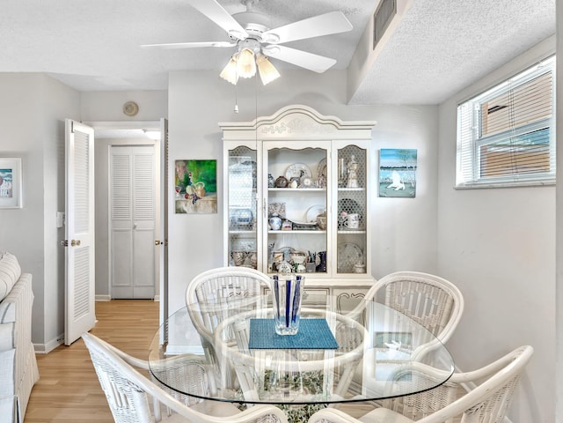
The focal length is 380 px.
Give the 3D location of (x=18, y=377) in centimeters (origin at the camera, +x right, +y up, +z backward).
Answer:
(-157, -99, -229)

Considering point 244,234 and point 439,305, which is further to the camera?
point 244,234

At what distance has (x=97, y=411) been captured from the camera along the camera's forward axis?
2471 mm

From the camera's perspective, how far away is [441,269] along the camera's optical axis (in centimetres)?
334

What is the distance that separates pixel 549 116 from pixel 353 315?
1445mm

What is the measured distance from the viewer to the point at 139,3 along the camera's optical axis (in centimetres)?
226

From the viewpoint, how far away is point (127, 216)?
5.43 m

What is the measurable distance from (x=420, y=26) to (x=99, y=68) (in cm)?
275

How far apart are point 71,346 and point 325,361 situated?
3.10 meters

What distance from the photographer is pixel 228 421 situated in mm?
1135

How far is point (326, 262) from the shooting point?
315 cm

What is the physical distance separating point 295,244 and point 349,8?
5.93 feet

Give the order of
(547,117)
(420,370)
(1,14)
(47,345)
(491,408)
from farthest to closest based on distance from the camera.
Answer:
(47,345) > (1,14) > (547,117) > (420,370) > (491,408)

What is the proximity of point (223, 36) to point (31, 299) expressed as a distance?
2.29m

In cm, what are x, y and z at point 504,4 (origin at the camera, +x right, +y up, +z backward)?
(96, 88, -164)

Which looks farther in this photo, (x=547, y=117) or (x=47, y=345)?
(x=47, y=345)

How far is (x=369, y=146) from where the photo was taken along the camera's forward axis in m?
3.12

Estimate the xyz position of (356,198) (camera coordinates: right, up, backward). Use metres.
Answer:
(0.63, 0.11, -3.19)

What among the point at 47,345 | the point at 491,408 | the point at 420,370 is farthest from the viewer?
the point at 47,345

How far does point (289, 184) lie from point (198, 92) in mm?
1205

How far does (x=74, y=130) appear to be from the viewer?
3701mm

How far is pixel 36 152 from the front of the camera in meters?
3.51

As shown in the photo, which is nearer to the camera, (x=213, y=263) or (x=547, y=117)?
(x=547, y=117)
